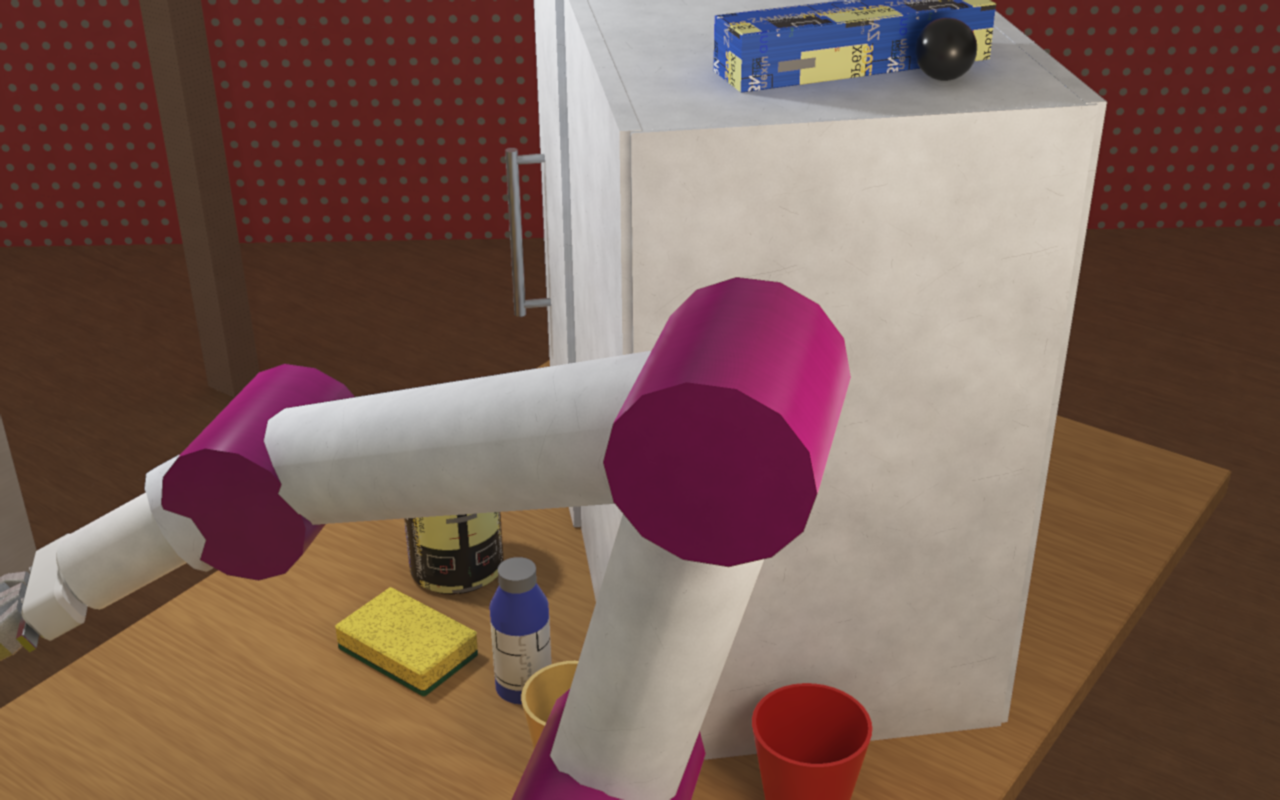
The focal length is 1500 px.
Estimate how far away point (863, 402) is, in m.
1.023
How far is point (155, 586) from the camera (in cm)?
280.7
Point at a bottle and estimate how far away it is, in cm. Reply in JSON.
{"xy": [518, 628], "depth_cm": 118.7}
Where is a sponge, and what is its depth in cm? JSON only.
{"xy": [407, 641], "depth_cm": 125.6}
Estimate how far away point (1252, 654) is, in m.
2.621
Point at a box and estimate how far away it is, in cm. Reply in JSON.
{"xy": [834, 39], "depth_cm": 96.3}
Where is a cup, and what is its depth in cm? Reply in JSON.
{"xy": [810, 738], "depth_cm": 114.3}
